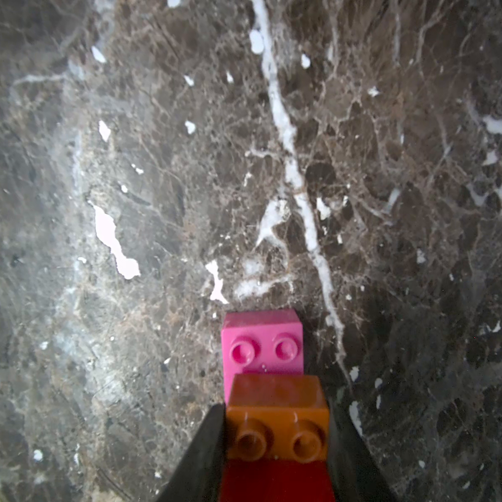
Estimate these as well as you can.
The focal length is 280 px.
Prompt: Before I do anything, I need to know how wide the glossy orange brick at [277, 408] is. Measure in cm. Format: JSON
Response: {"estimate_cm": 3.1}

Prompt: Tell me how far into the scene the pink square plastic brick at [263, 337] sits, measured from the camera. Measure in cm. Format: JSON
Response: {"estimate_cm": 10.8}

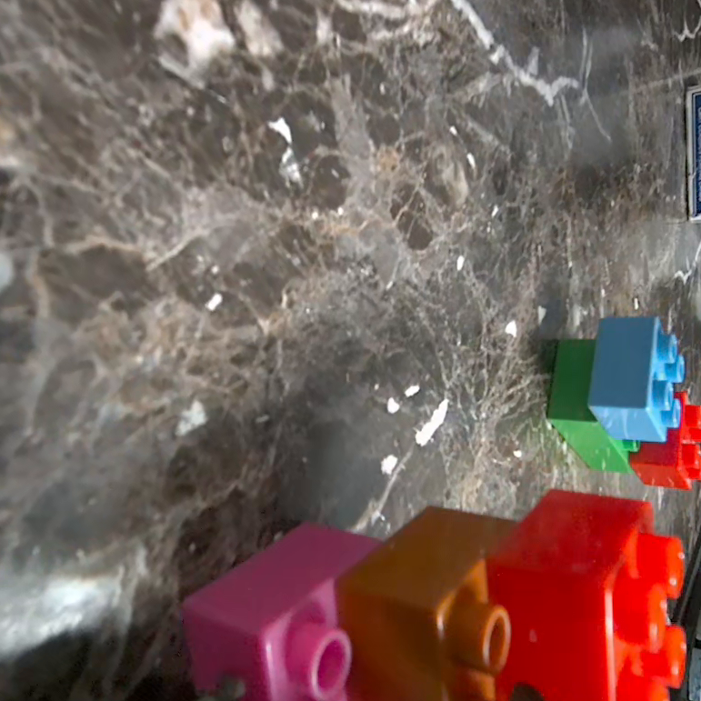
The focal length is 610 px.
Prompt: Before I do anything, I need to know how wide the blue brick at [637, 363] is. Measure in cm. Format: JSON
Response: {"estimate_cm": 3.2}

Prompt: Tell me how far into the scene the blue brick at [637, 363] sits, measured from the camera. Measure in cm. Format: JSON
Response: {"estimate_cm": 20.7}

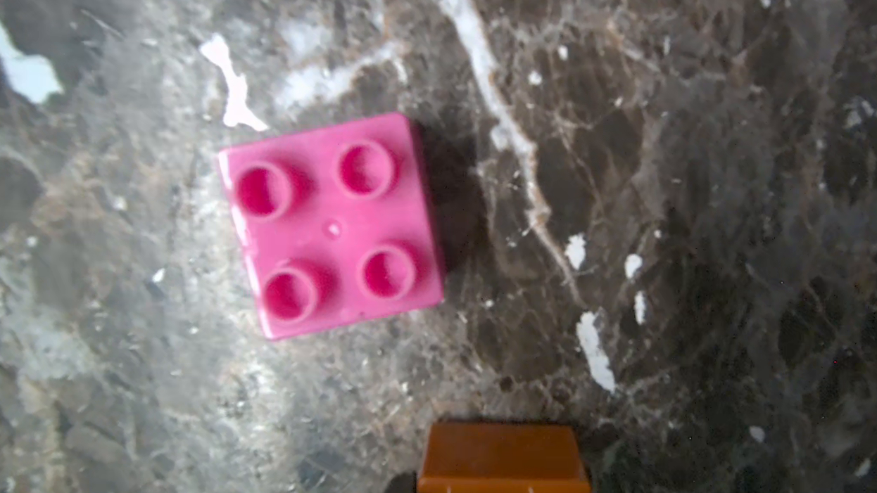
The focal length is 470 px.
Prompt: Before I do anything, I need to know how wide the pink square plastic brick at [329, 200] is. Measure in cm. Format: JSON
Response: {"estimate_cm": 3.1}

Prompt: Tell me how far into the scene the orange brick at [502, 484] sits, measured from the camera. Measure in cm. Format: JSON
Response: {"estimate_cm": 8.5}

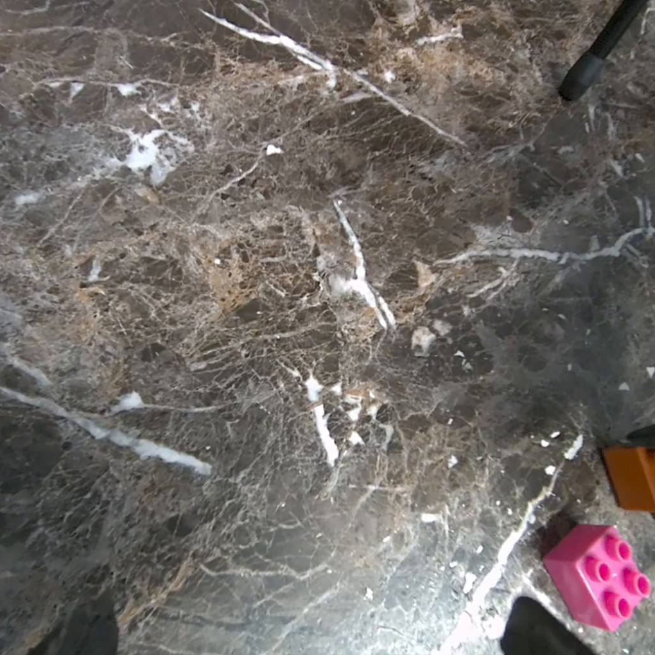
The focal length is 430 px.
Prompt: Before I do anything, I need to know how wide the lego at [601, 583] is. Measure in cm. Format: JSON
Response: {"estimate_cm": 3.7}

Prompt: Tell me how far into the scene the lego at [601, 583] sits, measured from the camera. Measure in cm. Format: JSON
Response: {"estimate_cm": 19.7}

